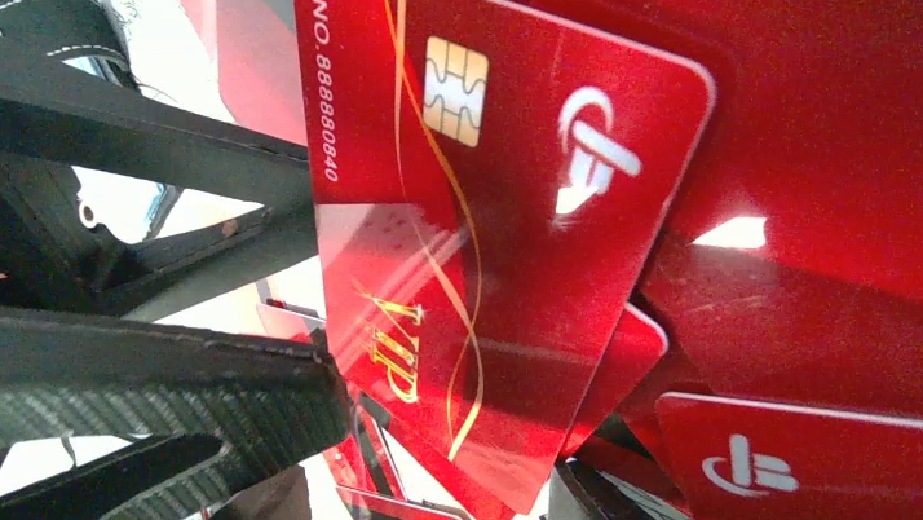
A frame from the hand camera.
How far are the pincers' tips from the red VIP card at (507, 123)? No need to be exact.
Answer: Roughly 6 cm.
